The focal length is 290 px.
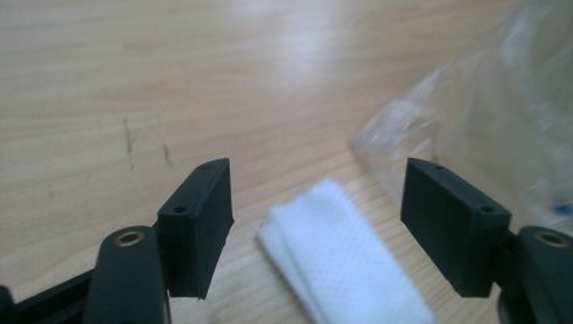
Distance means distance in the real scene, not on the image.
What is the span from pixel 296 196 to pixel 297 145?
41 mm

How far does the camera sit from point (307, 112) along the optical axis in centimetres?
22.8

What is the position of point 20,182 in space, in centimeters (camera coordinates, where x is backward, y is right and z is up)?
(-16.5, -15.1, -1.2)

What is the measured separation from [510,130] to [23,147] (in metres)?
0.27

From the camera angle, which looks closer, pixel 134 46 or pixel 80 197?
pixel 80 197

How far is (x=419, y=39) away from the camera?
31.4cm

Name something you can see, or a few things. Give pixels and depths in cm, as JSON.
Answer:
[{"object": "desk", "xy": [203, 81], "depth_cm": 23.1}, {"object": "folded white cloth", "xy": [342, 257], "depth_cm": 15.9}]

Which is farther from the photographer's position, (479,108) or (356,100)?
(356,100)

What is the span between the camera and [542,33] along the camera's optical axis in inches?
5.00

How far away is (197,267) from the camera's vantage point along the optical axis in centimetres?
7.2

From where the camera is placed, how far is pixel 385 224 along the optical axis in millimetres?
184

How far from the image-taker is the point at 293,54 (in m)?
0.27

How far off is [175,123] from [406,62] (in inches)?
8.75

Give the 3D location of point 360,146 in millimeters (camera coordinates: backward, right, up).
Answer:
(-213, 53, 11)

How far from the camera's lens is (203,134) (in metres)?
0.20

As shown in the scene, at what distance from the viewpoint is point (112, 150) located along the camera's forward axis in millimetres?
185

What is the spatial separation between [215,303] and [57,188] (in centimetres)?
11.2

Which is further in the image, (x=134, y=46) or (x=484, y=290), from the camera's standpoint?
(x=134, y=46)
